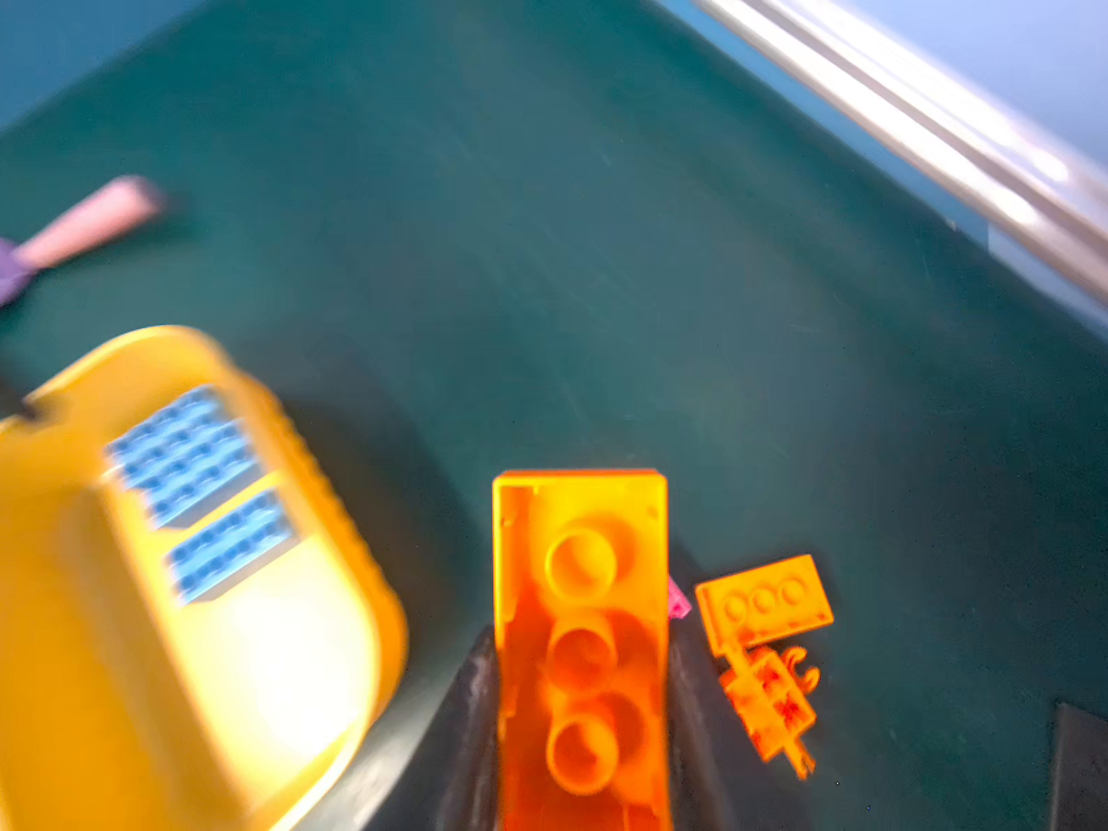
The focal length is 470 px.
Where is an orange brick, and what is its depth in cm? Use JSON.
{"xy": [579, 526], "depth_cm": 8.1}
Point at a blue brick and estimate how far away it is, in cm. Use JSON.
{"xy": [251, 534], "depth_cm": 26.6}
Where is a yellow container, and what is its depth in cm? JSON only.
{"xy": [136, 711], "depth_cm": 25.0}
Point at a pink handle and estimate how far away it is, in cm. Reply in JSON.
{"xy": [122, 206], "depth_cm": 35.1}
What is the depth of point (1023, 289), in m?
0.306
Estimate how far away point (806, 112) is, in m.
0.361
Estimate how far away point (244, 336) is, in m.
0.331
